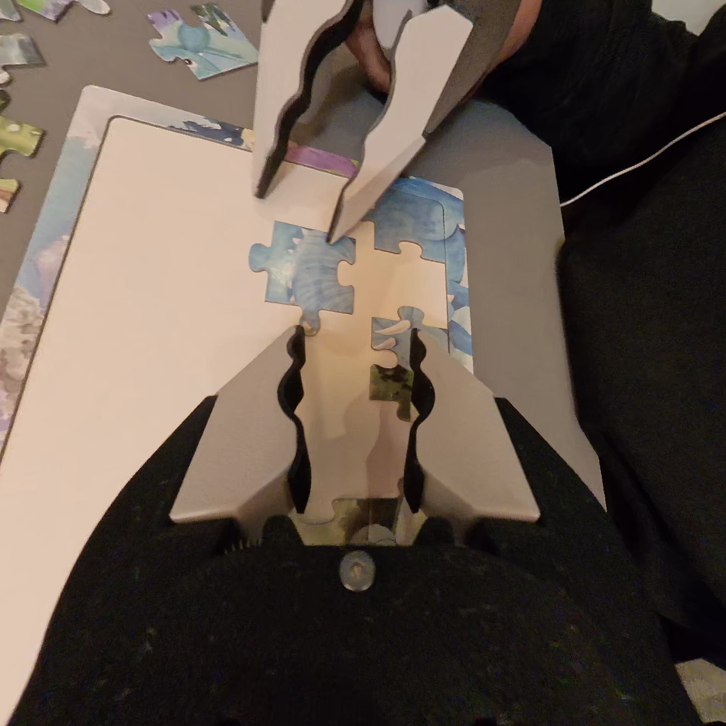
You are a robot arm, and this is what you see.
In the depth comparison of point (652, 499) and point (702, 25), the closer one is point (652, 499).
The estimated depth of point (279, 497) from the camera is 6.7 centimeters.
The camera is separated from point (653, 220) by 18.2 centimeters.
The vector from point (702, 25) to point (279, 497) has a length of 338.1 centimeters.
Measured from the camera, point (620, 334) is 18.2 centimeters away.
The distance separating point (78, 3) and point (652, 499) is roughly 41.2 centimeters.
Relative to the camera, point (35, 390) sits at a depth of 11.9 centimeters.
